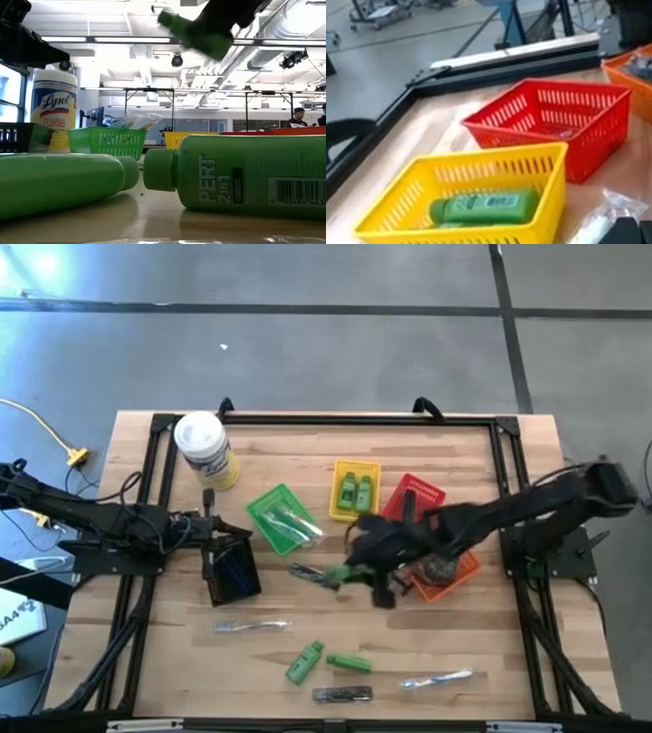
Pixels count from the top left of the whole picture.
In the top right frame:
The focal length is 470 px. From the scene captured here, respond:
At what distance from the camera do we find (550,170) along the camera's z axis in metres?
0.412

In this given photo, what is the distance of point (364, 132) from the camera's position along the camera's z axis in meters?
0.681

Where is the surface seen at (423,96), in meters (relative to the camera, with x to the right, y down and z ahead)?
(-0.101, -0.039, 0.806)

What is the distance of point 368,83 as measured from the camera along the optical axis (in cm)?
407.9

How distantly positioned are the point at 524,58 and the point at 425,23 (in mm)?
4312

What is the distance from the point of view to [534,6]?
85.90 inches

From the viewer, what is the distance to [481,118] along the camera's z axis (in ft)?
1.741

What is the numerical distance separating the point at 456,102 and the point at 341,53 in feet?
15.611

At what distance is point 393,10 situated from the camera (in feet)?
16.657

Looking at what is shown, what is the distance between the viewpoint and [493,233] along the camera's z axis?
1.099 feet

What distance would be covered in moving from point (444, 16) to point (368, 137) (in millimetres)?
4321

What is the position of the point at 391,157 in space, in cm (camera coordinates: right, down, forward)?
(-11.8, 4.7, 63.6)

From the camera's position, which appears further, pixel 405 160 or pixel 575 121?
pixel 405 160

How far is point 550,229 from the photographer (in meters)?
0.369

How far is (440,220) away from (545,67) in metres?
0.364

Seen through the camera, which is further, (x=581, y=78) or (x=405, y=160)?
(x=581, y=78)

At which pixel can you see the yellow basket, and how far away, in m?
[470, 171], 0.447 m
